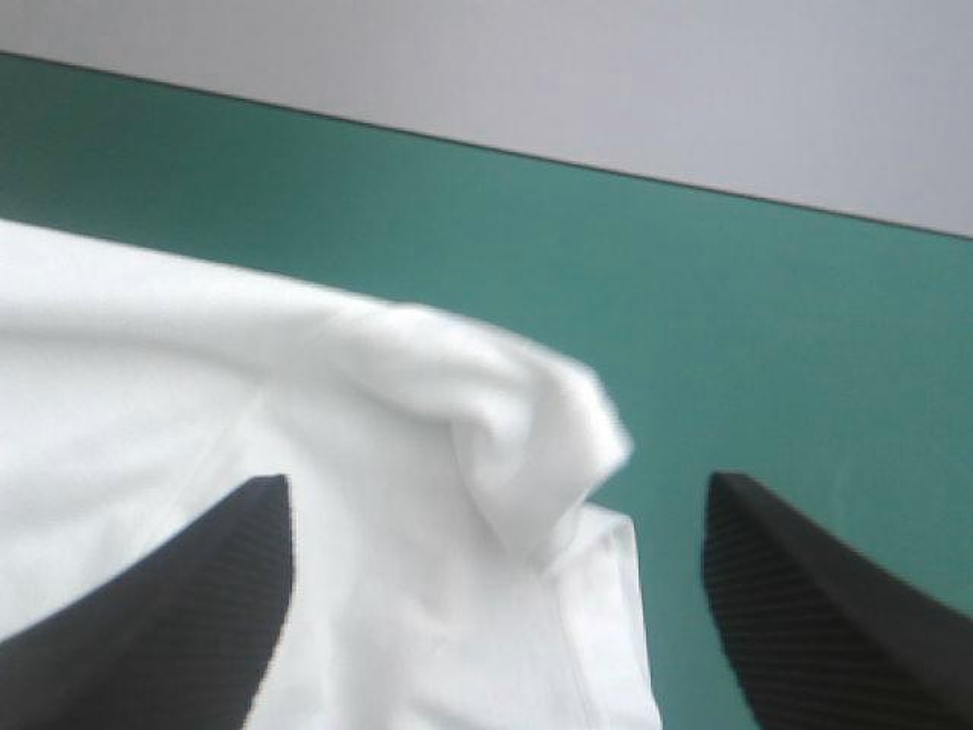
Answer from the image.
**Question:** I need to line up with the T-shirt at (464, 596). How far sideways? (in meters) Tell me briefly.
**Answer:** Roughly 0.009 m to the left.

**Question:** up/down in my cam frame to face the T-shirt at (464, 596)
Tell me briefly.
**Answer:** Head down to aim at the T-shirt at (464, 596).

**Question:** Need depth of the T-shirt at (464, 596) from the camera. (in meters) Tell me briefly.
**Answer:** Approximately 0.253 m.

